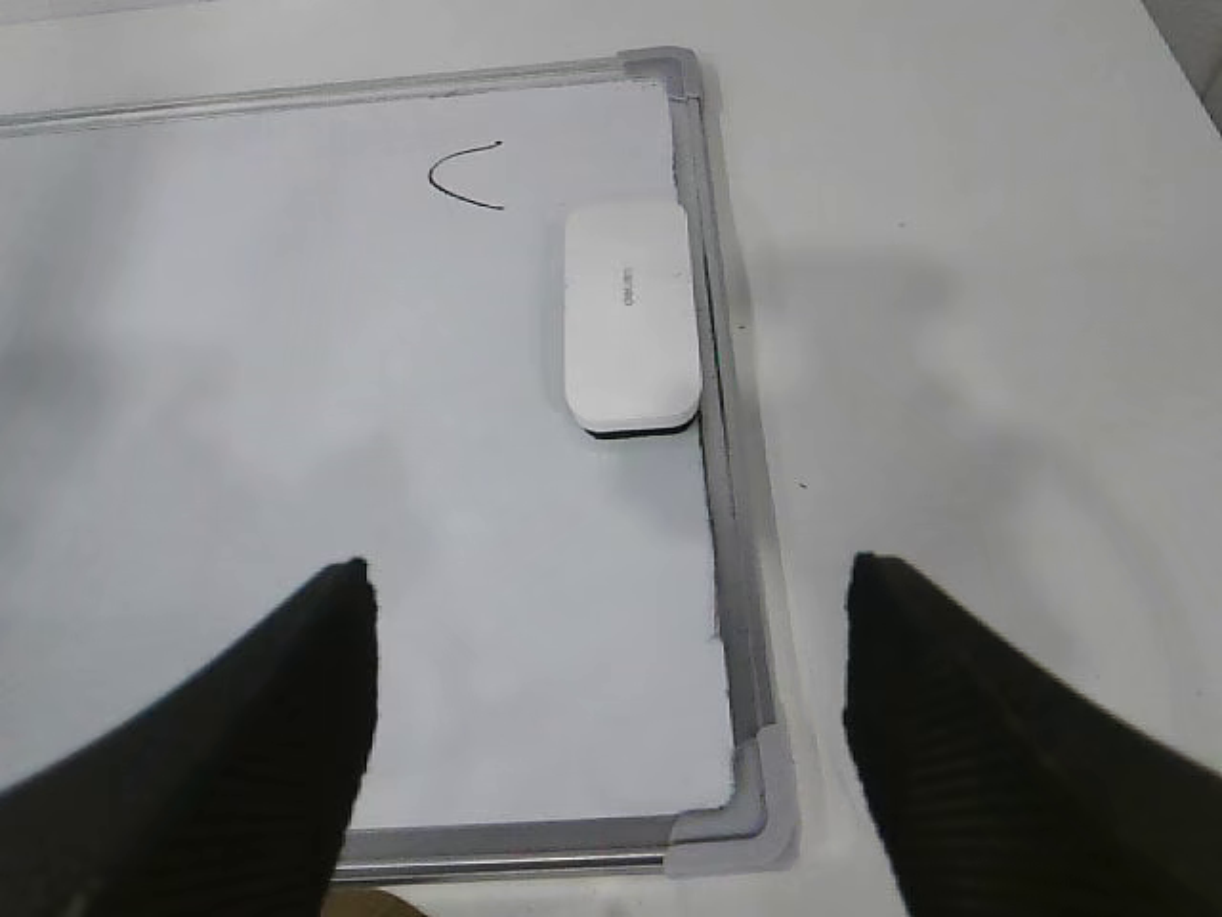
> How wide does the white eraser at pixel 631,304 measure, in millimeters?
Roughly 60 mm
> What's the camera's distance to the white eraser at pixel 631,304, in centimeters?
Roughly 43.7 cm
